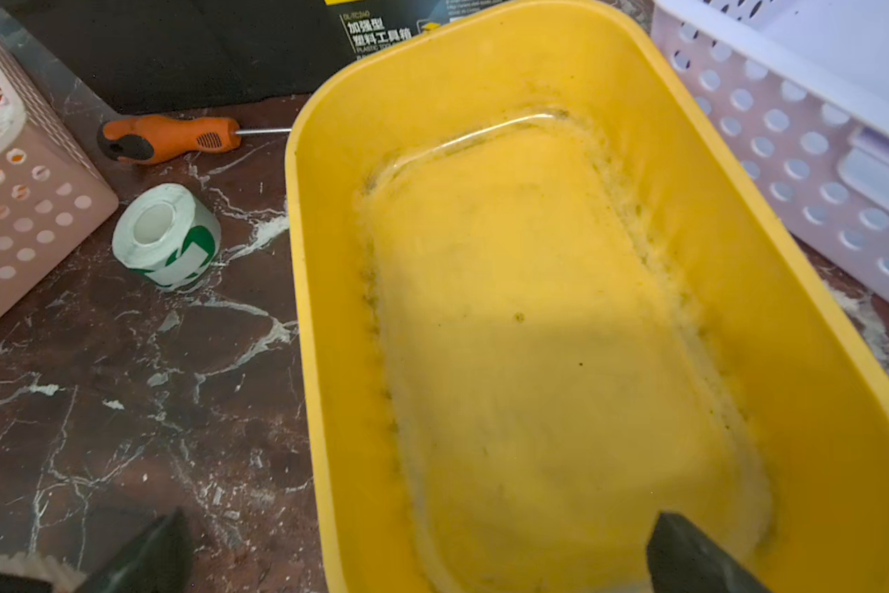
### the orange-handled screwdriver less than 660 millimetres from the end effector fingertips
yes

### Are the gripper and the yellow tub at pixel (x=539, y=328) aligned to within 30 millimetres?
no

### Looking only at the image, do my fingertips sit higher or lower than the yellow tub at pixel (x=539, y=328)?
lower

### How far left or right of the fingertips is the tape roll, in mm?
left: 145 millimetres

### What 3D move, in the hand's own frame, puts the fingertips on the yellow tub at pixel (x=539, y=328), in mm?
right: 56 millimetres; down: 32 millimetres; forward: 122 millimetres

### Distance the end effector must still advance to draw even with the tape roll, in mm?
185 millimetres

